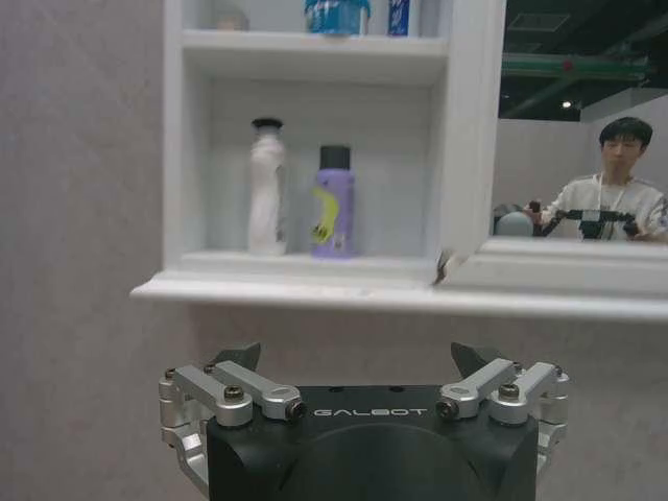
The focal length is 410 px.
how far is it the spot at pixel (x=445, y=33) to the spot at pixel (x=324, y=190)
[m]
It comes to 0.198 meters.
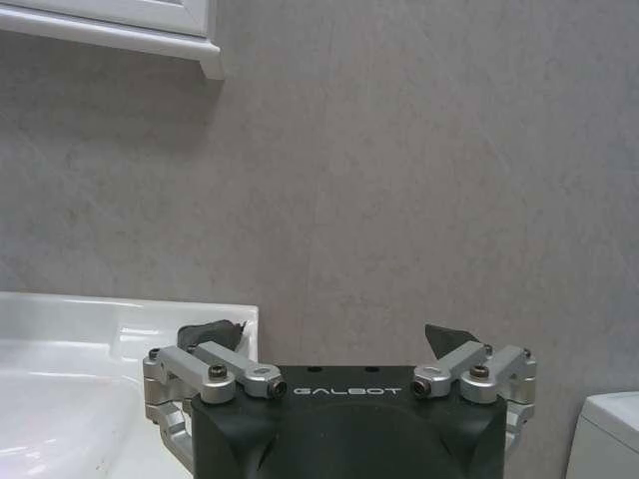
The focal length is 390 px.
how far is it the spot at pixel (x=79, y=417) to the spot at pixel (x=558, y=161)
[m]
It comes to 0.862 meters.
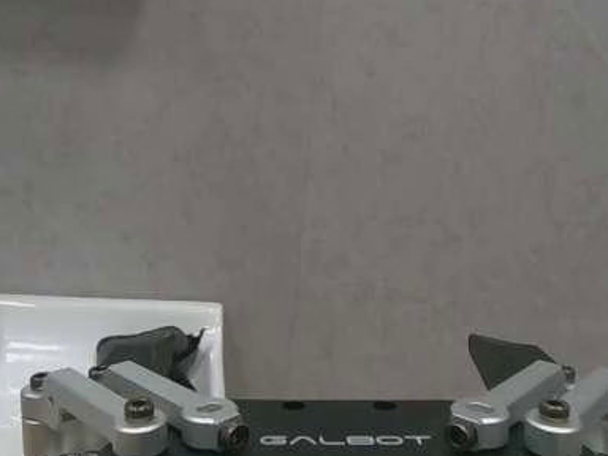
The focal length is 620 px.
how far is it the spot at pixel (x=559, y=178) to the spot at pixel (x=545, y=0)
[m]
It comes to 0.195 meters.
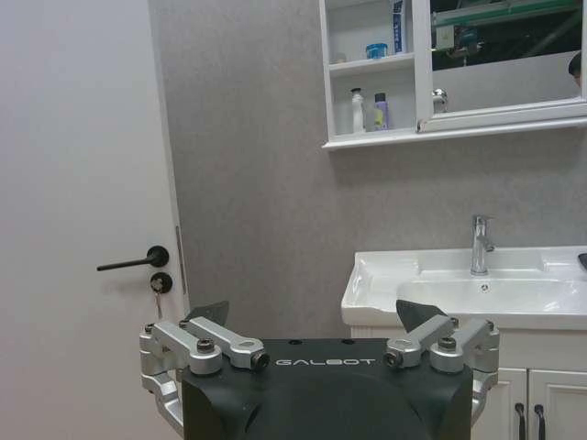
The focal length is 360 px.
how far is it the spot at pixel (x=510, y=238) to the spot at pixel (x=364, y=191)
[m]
It comes to 0.495 meters.
